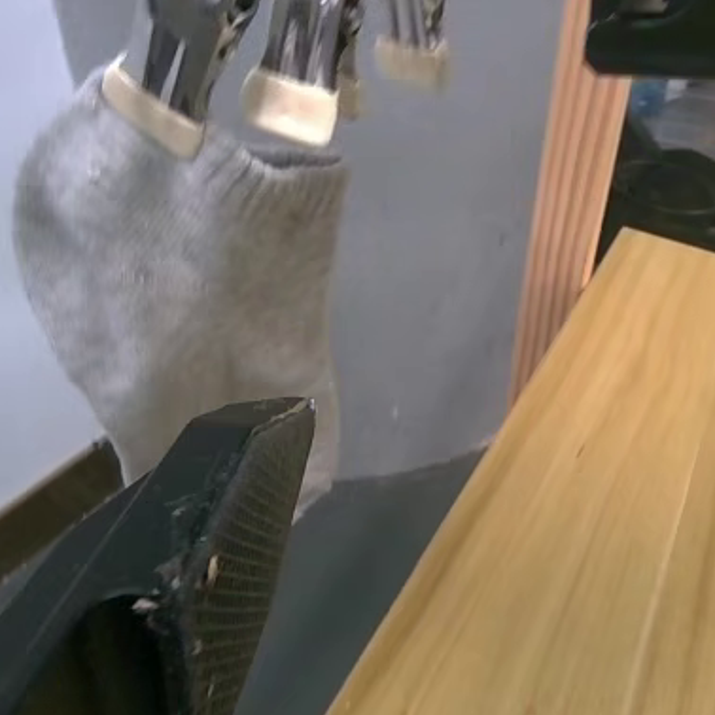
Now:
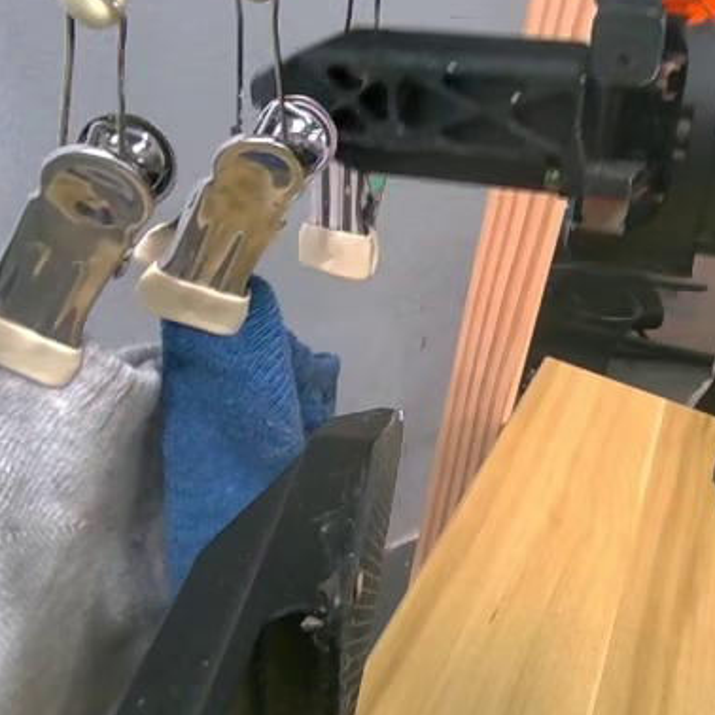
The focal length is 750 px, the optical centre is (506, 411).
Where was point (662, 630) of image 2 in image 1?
out of view
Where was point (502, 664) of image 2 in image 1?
[588, 497]
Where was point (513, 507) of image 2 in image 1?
[594, 363]
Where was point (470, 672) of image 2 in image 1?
[557, 504]
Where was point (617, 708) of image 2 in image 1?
[699, 533]
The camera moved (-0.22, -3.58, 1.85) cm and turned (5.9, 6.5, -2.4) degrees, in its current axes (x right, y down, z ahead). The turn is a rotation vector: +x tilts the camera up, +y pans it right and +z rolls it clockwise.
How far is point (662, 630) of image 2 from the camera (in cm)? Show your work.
In image 1: out of view, so can't triangulate
Depth ≈ 36.9 cm
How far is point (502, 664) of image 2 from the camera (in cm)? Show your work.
In image 1: (588, 497)
Lens distortion: small
Without the rotation = (588, 497) rotated by (-5.9, -6.5, 2.4) degrees = (498, 577)
Shift in y = 577 - 664 = -87 px
Pixels from centre = 577 - 411 = 166 px
Depth = (focal length × move down - pixels from centre × move ahead) / shift = (750 × (-3.58) - 166 × 1.85) / (-87) = (-2685 - 307.1) / (-87) = -2992.1 / (-87) = 34.4 cm
